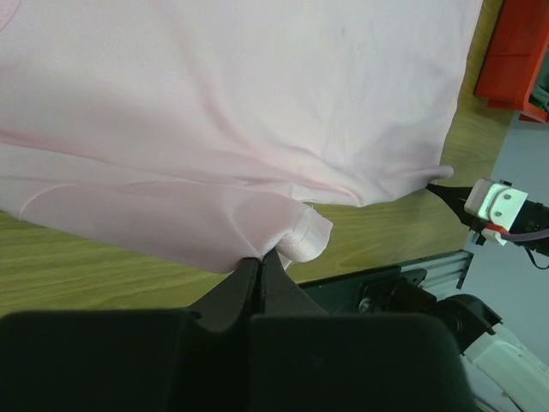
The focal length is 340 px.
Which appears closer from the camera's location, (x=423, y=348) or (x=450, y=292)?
(x=423, y=348)

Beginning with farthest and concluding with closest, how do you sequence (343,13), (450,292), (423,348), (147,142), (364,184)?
(450,292)
(364,184)
(343,13)
(147,142)
(423,348)

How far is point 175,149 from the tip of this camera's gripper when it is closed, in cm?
14.0

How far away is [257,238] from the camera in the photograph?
14.8cm

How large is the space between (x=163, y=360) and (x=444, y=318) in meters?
0.522

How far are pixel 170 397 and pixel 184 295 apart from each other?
11.36 inches

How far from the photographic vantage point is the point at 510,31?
478 millimetres

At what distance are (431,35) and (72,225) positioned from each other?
1.413ft

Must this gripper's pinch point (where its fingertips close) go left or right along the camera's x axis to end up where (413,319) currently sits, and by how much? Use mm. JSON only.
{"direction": "right", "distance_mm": 20}

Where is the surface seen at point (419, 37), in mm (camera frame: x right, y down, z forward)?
(166, -201, 388)

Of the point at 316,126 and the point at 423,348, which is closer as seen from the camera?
the point at 423,348

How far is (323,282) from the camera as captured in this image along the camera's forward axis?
0.442 metres

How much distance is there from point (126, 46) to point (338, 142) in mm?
223

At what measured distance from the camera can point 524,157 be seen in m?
0.679

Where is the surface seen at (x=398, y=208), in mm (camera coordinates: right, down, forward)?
(181, -3, 497)

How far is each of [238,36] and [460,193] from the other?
14.25 inches

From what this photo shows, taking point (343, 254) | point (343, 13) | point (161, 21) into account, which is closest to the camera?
point (161, 21)

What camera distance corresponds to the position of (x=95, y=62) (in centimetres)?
20.3

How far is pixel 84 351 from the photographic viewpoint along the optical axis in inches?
1.24

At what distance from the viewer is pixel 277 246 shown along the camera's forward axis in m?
0.150

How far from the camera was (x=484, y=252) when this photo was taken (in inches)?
29.41

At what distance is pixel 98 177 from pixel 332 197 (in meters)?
0.241

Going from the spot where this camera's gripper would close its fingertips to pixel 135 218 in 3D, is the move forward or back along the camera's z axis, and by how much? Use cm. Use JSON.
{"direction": "forward", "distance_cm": 3.3}

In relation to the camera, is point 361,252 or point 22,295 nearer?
point 22,295

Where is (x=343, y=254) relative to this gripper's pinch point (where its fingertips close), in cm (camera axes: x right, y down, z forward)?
(9.5, 4.0, 29.7)

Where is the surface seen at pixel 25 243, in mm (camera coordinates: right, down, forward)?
(-162, 21, 214)

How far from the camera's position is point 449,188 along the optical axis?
1.572ft
